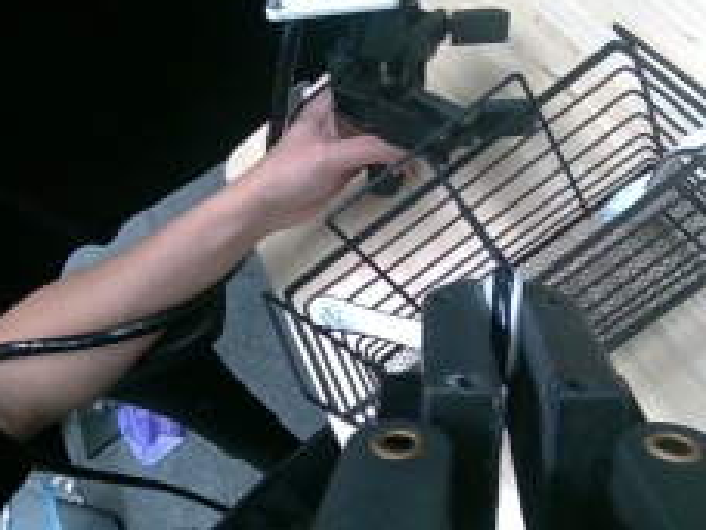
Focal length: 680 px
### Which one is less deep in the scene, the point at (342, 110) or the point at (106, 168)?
The point at (342, 110).

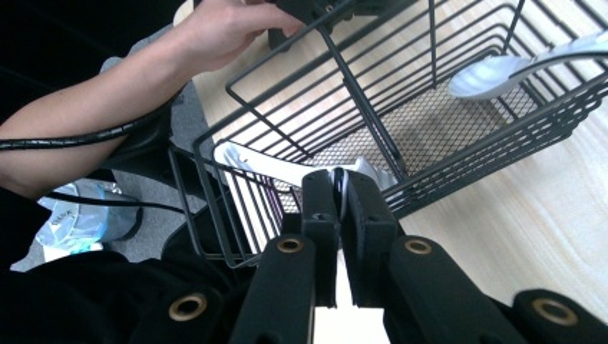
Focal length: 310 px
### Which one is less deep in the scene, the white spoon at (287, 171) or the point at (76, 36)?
The white spoon at (287, 171).

